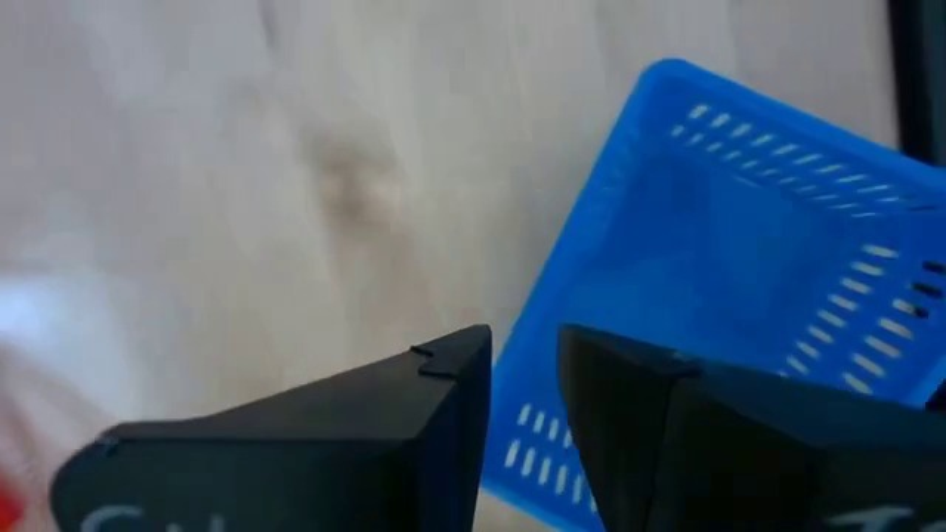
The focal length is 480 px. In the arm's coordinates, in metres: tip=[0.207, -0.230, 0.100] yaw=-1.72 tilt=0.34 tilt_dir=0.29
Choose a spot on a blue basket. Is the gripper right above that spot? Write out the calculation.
Blue basket: pixel (750, 250)
Spot straight below the gripper: (536, 299)
Offset right in the image ≈ 0.092 m
Offset up in the image ≈ 0.023 m
Image right, in the arm's axes = (cos(yaw), sin(yaw)) = (cos(-1.72), sin(-1.72)) = (-0.149, -0.989)
Image up, in the arm's axes = (-sin(yaw), cos(yaw)) = (0.989, -0.149)
Move = offset right × image right + offset up × image up = 0.092 × (-0.149, -0.989) + 0.023 × (0.989, -0.149) = (0.009, -0.094) m
Target = tip + move = (0.207, -0.230) + (0.009, -0.094) = (0.216, -0.324) m
Distance to move = √(0.009² + (-0.094)²) = 0.094 m
Lined up (within 0.02 m)? 0.094 ≥ 0.02, so no
